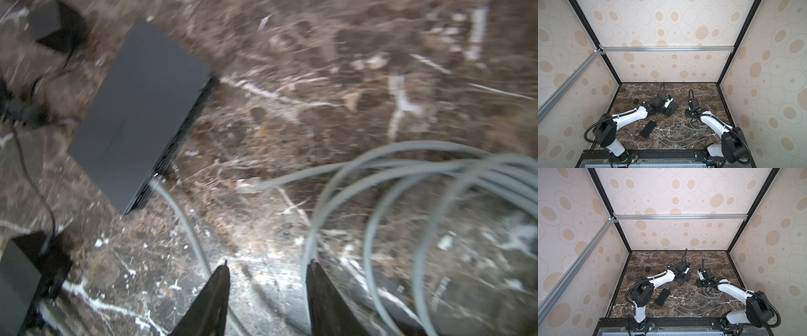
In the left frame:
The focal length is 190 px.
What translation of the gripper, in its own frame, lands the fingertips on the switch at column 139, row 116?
12.3 cm to the left, 4.6 cm up, 12.4 cm forward.

